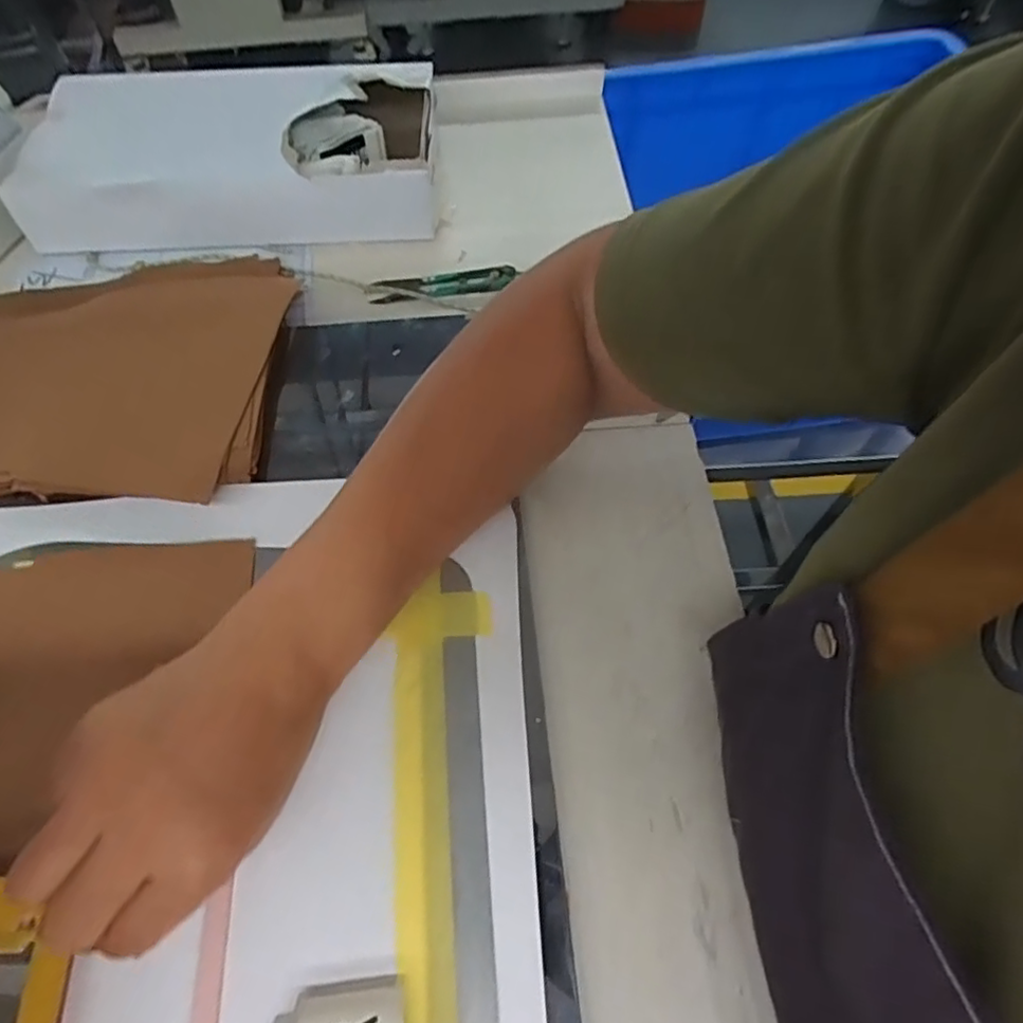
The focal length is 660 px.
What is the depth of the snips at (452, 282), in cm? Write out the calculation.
Opposite edges: (370, 292), (518, 274)
Real span ≈ 10.7 cm
Span in pixels = √((518 − 370)² + (292 − 274)²) = 149 px
Distance = focal length × real span / span in pixels = 660 × 10.7 / 149 = 47.4 cm
